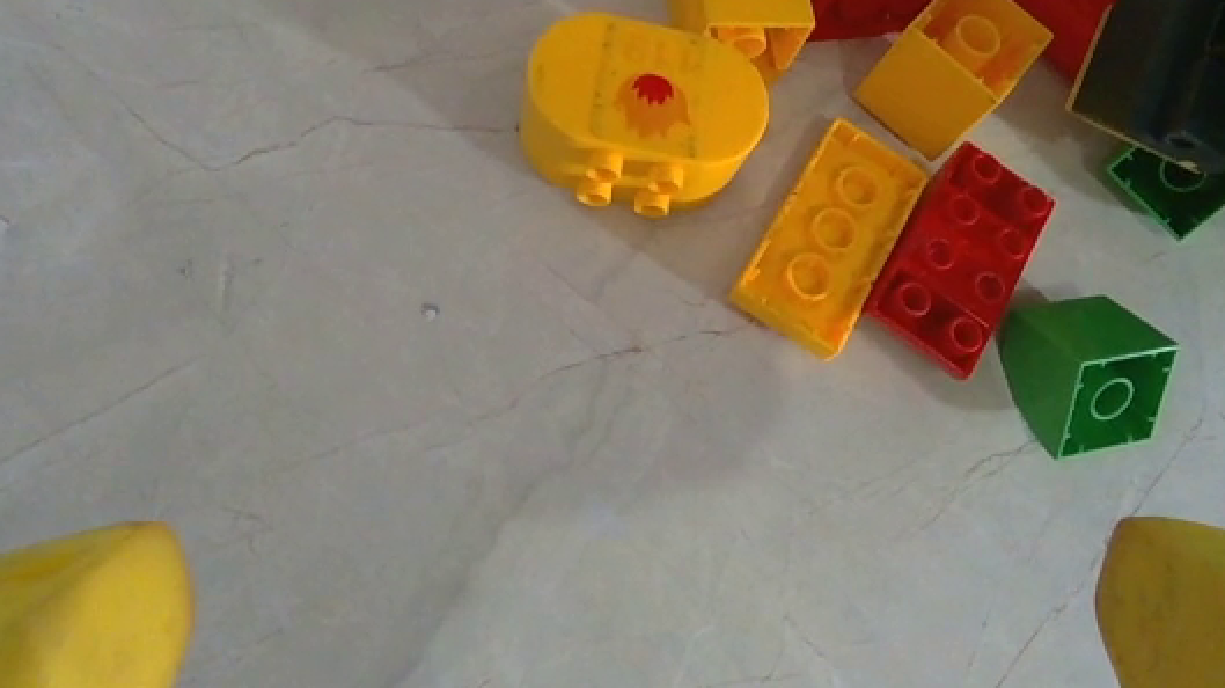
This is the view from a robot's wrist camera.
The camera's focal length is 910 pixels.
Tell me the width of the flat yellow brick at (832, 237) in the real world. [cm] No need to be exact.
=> I'd estimate 3 centimeters.
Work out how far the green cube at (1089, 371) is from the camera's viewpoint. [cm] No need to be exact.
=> It's 24 centimeters away.
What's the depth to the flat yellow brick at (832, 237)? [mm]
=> Its depth is about 252 millimeters.
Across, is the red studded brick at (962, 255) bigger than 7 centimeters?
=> no
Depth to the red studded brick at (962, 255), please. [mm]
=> 247 millimeters from the camera.
